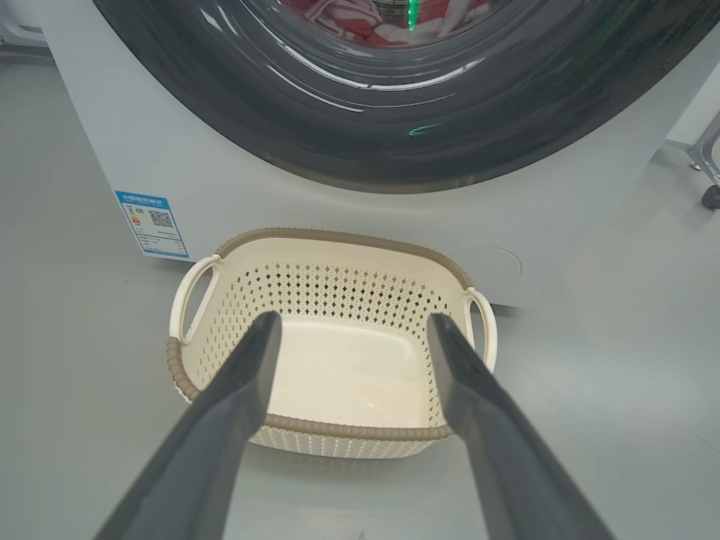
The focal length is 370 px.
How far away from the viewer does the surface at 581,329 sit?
Looking through the camera, the surface at 581,329 is about 54.8 cm away.
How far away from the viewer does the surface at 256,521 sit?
Looking through the camera, the surface at 256,521 is about 34.5 cm away.
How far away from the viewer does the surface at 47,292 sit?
Looking through the camera, the surface at 47,292 is about 48.8 cm away.
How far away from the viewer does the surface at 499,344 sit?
Looking through the camera, the surface at 499,344 is about 51.0 cm away.
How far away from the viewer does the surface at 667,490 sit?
Looking through the camera, the surface at 667,490 is about 40.6 cm away.
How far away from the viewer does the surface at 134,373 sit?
Looking through the camera, the surface at 134,373 is about 42.7 cm away.
